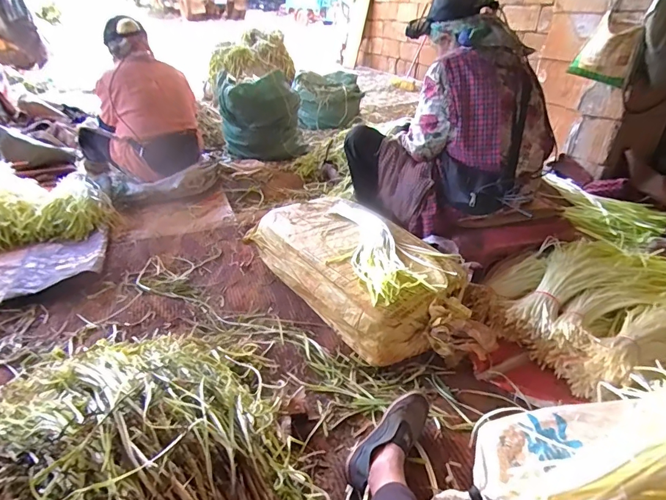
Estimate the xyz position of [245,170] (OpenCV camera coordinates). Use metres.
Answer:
(-0.429, -0.393, 2.026)

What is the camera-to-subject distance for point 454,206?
1.255 metres

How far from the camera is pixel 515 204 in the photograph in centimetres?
135.4

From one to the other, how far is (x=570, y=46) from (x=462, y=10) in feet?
3.281

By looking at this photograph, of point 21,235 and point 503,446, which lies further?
point 21,235

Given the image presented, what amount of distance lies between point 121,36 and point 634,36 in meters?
2.029

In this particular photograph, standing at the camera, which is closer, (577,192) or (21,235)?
(21,235)

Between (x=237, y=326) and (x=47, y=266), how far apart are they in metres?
0.755

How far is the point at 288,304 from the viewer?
126.8 centimetres

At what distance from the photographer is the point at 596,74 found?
5.634ft

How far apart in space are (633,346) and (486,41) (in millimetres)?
900

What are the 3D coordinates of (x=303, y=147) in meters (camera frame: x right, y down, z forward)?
(-0.174, -0.617, 2.467)

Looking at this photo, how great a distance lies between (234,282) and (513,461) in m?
0.989

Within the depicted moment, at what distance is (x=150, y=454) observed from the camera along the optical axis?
0.601 metres

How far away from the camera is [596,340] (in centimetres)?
97.2

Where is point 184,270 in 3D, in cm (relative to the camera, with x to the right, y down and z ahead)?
(-52.9, 7.3, 146.3)

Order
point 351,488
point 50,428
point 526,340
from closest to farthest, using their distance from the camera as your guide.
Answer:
point 50,428 → point 351,488 → point 526,340

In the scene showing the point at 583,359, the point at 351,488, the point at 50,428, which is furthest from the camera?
the point at 583,359

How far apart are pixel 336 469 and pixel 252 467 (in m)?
0.255

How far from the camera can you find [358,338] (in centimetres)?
106.7

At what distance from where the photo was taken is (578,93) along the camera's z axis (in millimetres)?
1922

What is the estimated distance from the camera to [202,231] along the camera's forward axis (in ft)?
5.380

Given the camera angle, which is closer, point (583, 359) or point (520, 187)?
point (583, 359)
